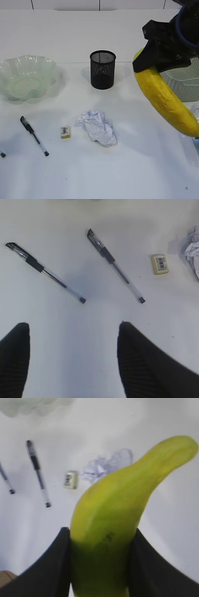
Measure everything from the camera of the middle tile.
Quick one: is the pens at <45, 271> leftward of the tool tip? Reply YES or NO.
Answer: YES.
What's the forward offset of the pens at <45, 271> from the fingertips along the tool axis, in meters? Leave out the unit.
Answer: 0.235
